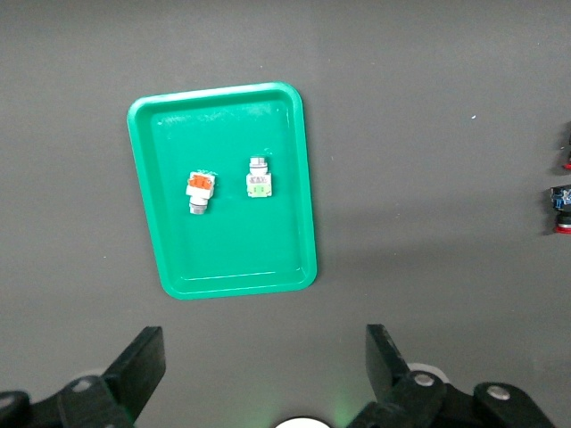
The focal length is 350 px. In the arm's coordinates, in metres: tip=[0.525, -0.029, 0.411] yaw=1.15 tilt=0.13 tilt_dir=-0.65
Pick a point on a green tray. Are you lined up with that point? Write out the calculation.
Green tray: pixel (233, 272)
Going straight down, the gripper lands at: (289, 200)
Offset right in the picture ≈ -0.100 m
Offset up in the picture ≈ -0.126 m
Picture right, in the arm's axes = (cos(yaw), sin(yaw)) = (cos(1.15), sin(1.15)) = (0.408, 0.913)
Picture up, in the arm's axes = (-sin(yaw), cos(yaw)) = (-0.913, 0.408)
Move = offset right × picture right + offset up × picture up = -0.100 × (0.408, 0.913) + (-0.126) × (-0.913, 0.408) = (0.074, -0.143) m
Goal = tip + move = (0.525, -0.029) + (0.074, -0.143) = (0.599, -0.172) m
Distance to move = √(0.074² + (-0.143)²) = 0.161 m
Lined up (within 0.02 m)? 0.161 ≥ 0.02, so no
